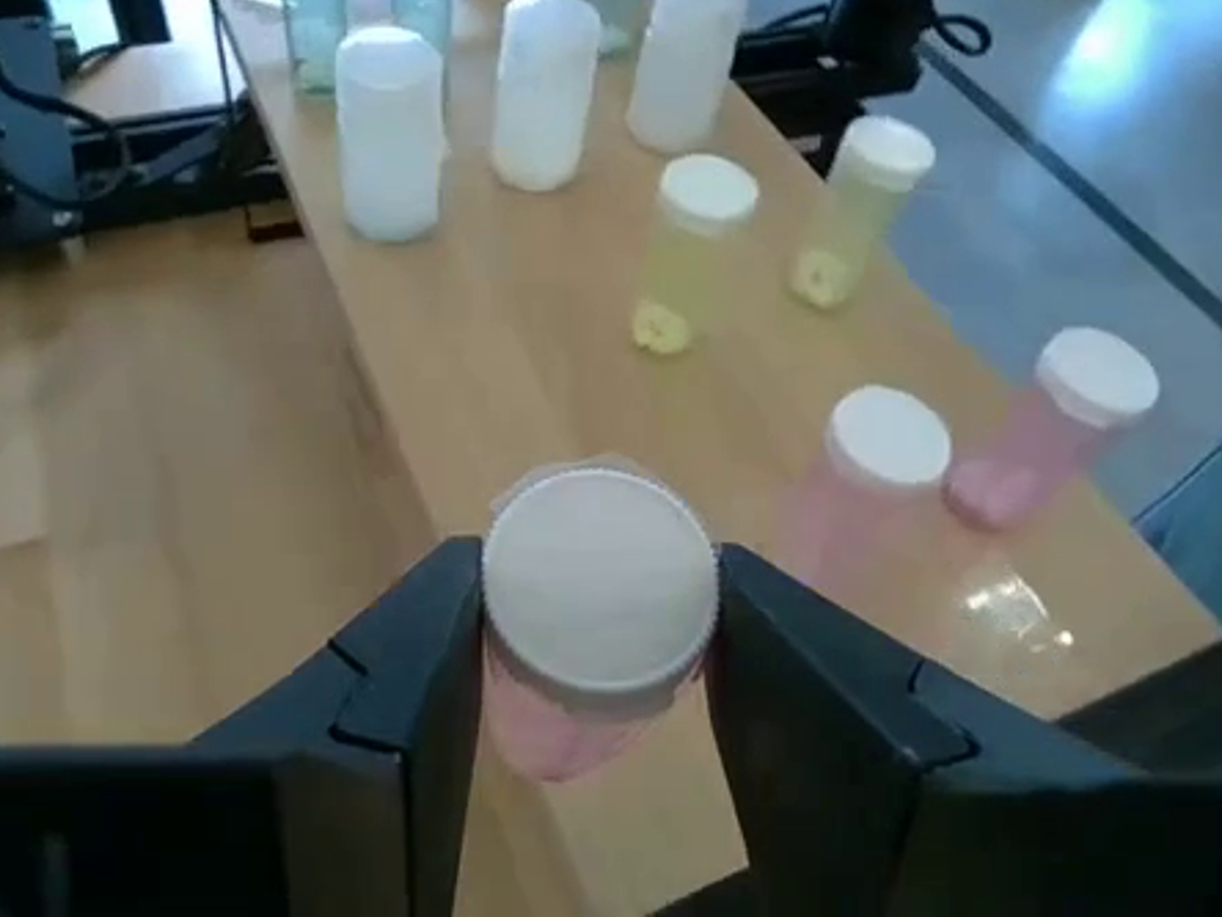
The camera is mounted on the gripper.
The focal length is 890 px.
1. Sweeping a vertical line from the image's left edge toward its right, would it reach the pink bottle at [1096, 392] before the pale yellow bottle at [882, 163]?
No.
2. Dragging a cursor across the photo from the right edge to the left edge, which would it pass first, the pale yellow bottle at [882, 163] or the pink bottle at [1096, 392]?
The pink bottle.
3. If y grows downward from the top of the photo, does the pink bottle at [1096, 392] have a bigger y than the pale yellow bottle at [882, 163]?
Yes.
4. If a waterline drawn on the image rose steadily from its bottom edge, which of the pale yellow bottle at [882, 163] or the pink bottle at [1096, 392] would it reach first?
The pink bottle.
